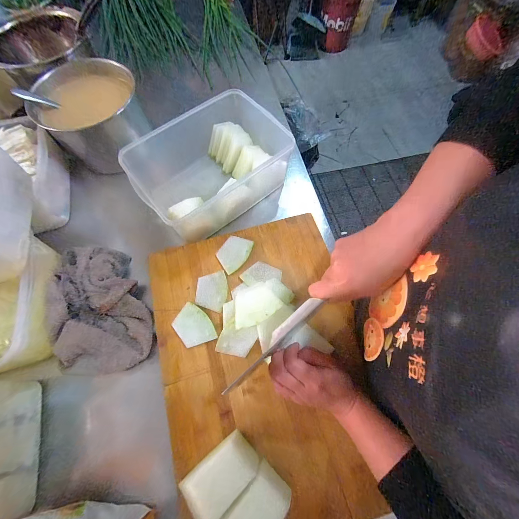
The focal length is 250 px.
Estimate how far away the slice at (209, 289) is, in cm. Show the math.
Endpoints: (219, 270), (219, 312)
Real size ~ 7.1 cm
Size in the image = 312 - 270 = 42 px
Distance = focal length * real size / size in the image = 250 * 7.1 / 42 = 42.3 cm
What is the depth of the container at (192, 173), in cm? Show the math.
Endpoints: (145, 204), (283, 124)
Real size ~ 30.7 cm
Size in the image = sqrt((283 - 145)**2 + (204 - 124)**2) = 160 px
Distance = focal length * real size / size in the image = 250 * 30.7 / 160 = 48.0 cm
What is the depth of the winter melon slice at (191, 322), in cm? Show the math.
Endpoints: (187, 302), (212, 340)
Real size ~ 7.3 cm
Size in the image = sqrt((212 - 187)**2 + (340 - 302)**2) = 45 px
Distance = focal length * real size / size in the image = 250 * 7.3 / 45 = 40.6 cm
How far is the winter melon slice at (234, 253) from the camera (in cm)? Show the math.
Endpoints: (252, 241), (226, 273)
Real size ~ 7.4 cm
Size in the image = sqrt((252 - 226)**2 + (273 - 241)**2) = 41 px
Distance = focal length * real size / size in the image = 250 * 7.4 / 41 = 45.1 cm
